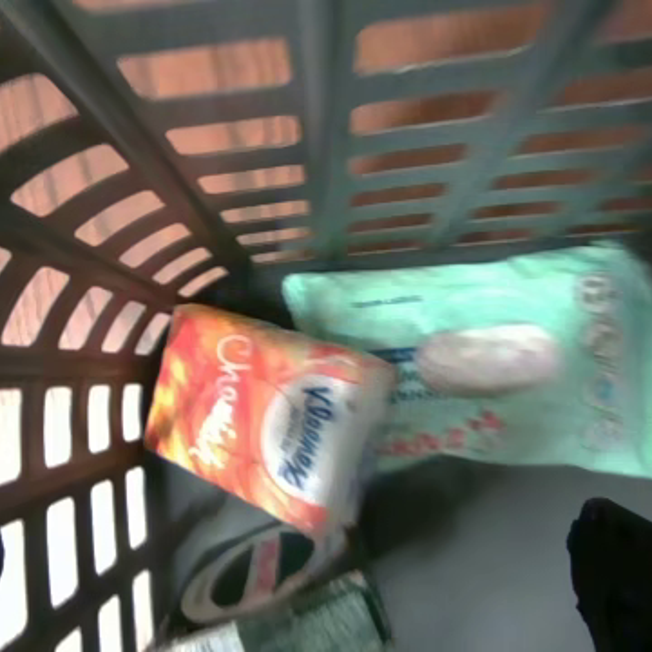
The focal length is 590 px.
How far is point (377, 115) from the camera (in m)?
0.106
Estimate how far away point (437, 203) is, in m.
0.152
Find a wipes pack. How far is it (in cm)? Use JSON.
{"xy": [526, 345], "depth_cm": 18.9}
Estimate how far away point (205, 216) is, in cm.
14.7
